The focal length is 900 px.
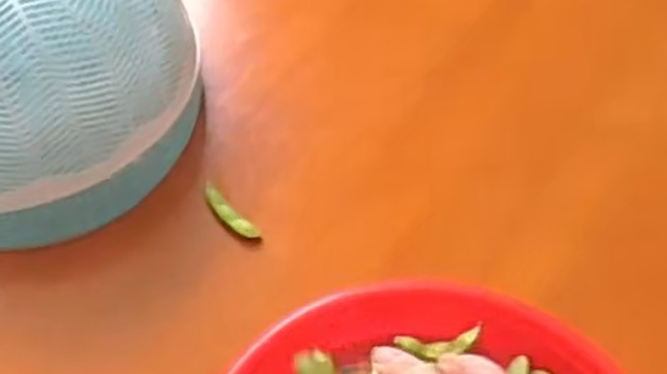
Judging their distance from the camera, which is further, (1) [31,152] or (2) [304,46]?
(2) [304,46]

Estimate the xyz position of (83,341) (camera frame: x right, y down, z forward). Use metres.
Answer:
(-0.159, 0.099, 0.557)

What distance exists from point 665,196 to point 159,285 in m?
0.327

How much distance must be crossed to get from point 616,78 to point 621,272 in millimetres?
138

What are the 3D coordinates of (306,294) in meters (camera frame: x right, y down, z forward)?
(-0.017, 0.067, 0.557)

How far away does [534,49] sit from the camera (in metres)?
0.646

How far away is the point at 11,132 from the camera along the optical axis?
49.4cm

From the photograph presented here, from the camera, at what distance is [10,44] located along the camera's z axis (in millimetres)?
474

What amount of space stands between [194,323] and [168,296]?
25mm

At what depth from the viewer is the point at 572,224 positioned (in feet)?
1.945

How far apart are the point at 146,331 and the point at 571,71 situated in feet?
1.103

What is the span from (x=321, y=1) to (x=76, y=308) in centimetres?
28.9

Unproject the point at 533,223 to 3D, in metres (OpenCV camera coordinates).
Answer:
(0.126, 0.023, 0.592)

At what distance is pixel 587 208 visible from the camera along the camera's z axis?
0.596 meters

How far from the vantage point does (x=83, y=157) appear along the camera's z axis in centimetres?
52.2

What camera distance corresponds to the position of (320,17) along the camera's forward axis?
0.663 m

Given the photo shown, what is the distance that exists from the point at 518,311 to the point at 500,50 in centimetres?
20.8

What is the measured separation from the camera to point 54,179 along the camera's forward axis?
0.519 metres

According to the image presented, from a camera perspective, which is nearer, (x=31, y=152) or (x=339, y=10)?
(x=31, y=152)

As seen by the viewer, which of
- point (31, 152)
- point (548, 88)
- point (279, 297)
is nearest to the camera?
point (31, 152)

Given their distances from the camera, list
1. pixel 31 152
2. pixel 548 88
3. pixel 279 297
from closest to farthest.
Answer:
pixel 31 152
pixel 279 297
pixel 548 88

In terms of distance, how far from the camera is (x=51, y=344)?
556 mm
